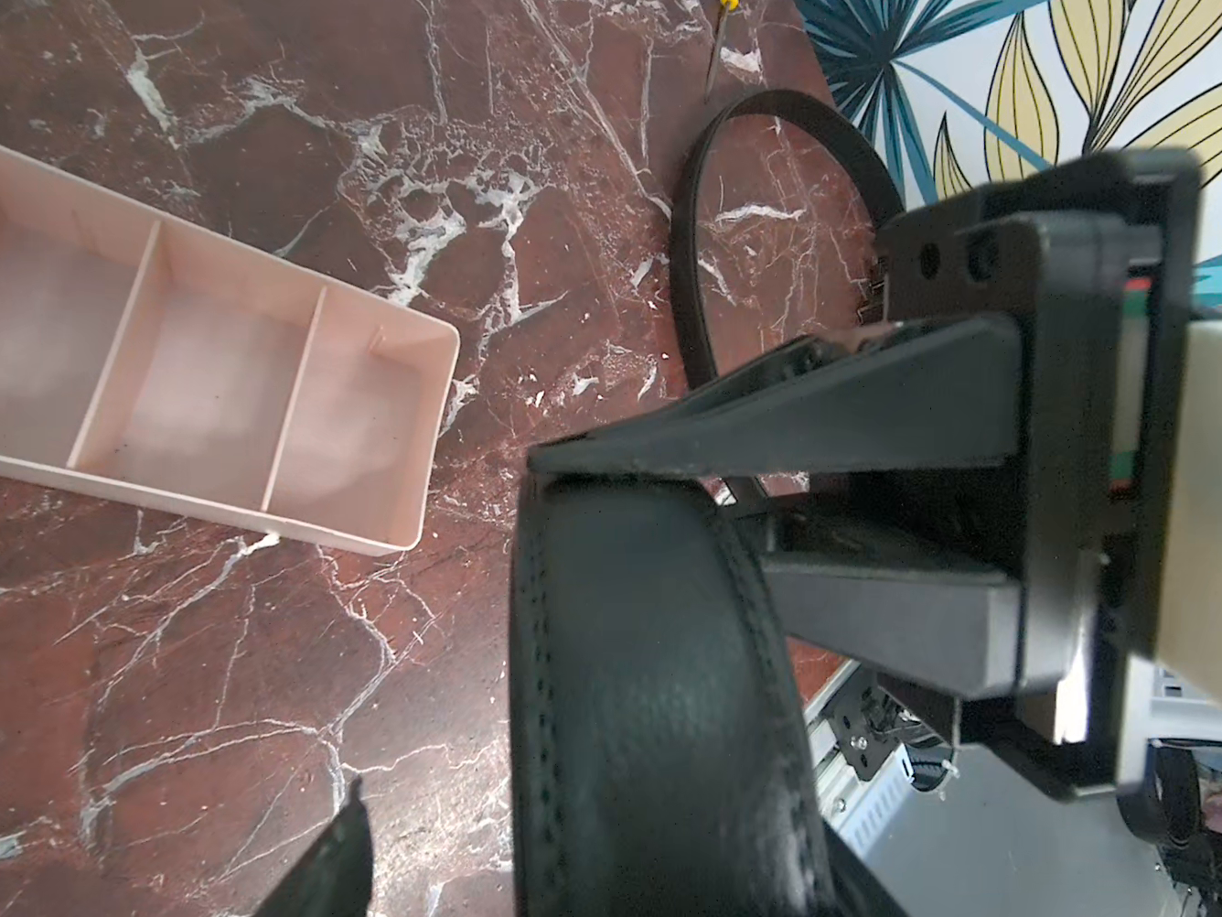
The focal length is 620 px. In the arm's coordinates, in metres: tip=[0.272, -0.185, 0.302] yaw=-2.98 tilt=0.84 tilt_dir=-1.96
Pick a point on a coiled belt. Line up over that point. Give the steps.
Coiled belt: at (647, 736)
Where the gripper would land: (573, 824)
Error right in the picture ≈ -0.004 m
Error up in the picture ≈ 0.016 m
Picture right, in the arm's axes = (cos(yaw), sin(yaw)) = (cos(-2.98), sin(-2.98)) = (-0.987, -0.161)
Picture up, in the arm's axes = (-sin(yaw), cos(yaw)) = (0.161, -0.987)
Move = error right × picture right + error up × picture up = -0.004 × (-0.987, -0.161) + 0.016 × (0.161, -0.987) = (0.007, -0.015) m
New position = tip + move = (0.272, -0.185) + (0.007, -0.015) = (0.279, -0.200) m
Distance to move = √(0.007² + (-0.015)²) = 0.017 m
Already lined up (within 0.02 m)? 0.017 < 0.02, so yes
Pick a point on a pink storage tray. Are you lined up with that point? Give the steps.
Pink storage tray: at (424, 427)
Where the gripper would land: (573, 824)
Error right in the picture ≈ 0.052 m (as if seen from straight overhead; perspective puts the point's pixel left of the landing spot)
Error up in the picture ≈ 0.139 m
Picture right, in the arm's axes = (cos(yaw), sin(yaw)) = (cos(-2.98), sin(-2.98)) = (-0.987, -0.161)
Picture up, in the arm's axes = (-sin(yaw), cos(yaw)) = (0.161, -0.987)
Move = error right × picture right + error up × picture up = 0.052 × (-0.987, -0.161) + 0.139 × (0.161, -0.987) = (-0.029, -0.146) m
New position = tip + move = (0.272, -0.185) + (-0.029, -0.146) = (0.243, -0.331) m
Distance to move = √((-0.029)² + (-0.146)²) = 0.149 m
Lined up (within 0.02 m)? 0.149 ≥ 0.02, so no
